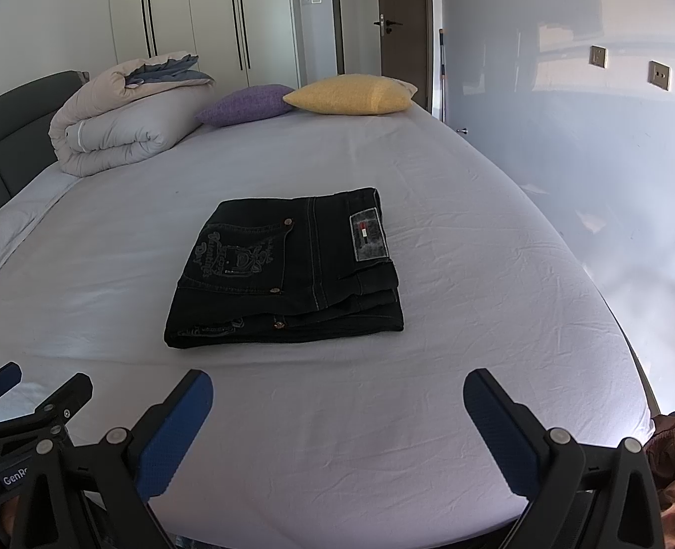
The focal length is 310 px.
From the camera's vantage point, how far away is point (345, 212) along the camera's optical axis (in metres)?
0.410

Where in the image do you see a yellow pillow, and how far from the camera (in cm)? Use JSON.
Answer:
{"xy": [350, 94], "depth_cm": 88.6}

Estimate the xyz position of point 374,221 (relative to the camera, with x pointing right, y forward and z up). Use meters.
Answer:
(0.047, 0.386, 0.067)

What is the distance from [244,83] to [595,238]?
8.068ft

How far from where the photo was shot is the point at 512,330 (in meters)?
0.272

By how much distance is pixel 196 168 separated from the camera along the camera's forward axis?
71.5 centimetres

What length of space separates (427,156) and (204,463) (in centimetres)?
64.8

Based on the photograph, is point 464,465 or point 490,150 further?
point 490,150

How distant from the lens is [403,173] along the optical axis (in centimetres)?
55.6

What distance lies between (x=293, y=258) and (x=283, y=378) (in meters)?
0.142

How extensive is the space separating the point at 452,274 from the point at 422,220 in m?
0.119

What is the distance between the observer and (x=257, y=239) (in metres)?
0.384

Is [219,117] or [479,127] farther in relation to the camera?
[479,127]

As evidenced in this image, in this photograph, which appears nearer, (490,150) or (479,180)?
(479,180)

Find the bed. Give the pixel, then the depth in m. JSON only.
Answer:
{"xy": [435, 425], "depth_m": 0.218}

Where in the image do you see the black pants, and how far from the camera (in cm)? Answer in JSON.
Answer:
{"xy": [286, 267], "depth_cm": 34.1}

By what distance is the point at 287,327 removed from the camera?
28.1 cm

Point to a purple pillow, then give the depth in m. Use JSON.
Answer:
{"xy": [246, 104], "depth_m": 1.002}

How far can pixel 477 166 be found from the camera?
556mm

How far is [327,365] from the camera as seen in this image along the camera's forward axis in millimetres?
270

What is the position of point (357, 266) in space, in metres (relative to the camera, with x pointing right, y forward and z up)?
(0.021, 0.329, 0.009)

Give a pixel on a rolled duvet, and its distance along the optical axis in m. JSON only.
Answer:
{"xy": [122, 130], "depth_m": 0.811}
